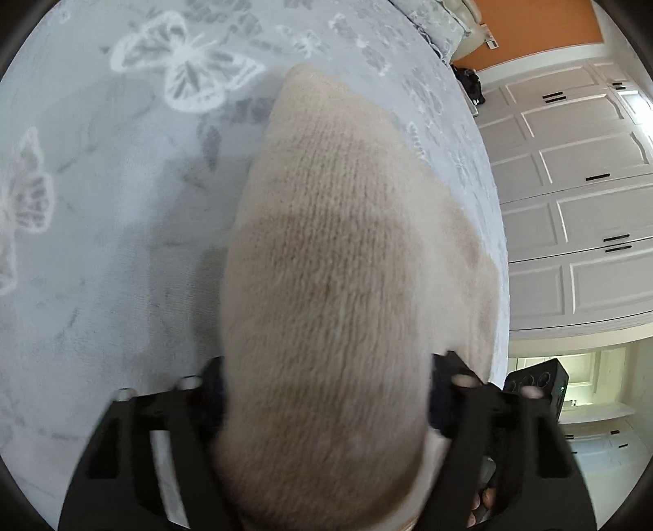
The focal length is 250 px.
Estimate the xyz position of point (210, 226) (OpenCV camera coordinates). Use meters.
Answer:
(-0.056, -0.019, 0.112)

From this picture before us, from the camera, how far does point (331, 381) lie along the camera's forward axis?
0.06 metres

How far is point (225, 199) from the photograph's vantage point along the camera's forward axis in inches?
4.68

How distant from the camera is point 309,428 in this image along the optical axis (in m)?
0.06

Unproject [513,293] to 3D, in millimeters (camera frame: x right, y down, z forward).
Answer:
(1160, 172, 1238)

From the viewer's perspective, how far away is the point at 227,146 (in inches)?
4.74

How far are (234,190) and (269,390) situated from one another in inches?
3.92

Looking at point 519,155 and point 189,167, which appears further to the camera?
point 519,155

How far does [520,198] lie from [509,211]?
0.422 feet

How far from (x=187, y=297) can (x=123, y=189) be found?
0.186 ft

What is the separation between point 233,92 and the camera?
12.1cm

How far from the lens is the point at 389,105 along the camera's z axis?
0.26 meters

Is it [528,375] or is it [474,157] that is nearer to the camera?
[528,375]

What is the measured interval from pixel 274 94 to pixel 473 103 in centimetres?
221.2

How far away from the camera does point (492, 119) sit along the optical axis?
4.818ft

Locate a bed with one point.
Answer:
(102, 245)

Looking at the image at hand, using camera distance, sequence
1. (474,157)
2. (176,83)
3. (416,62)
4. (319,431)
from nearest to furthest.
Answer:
(319,431), (176,83), (416,62), (474,157)

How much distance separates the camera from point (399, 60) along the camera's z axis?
36.1cm
